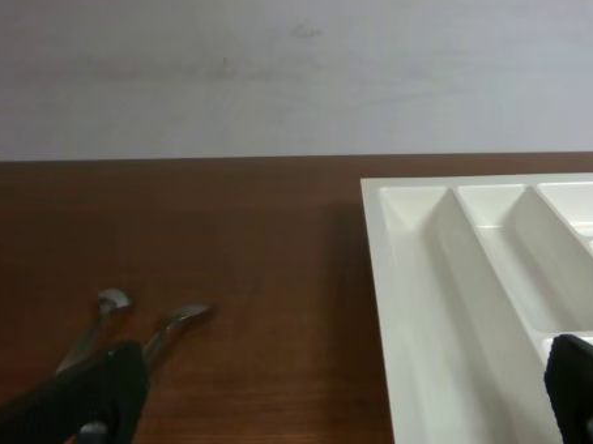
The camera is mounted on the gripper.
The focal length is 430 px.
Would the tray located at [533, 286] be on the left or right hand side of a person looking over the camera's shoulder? right
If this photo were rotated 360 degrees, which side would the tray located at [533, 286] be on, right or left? right
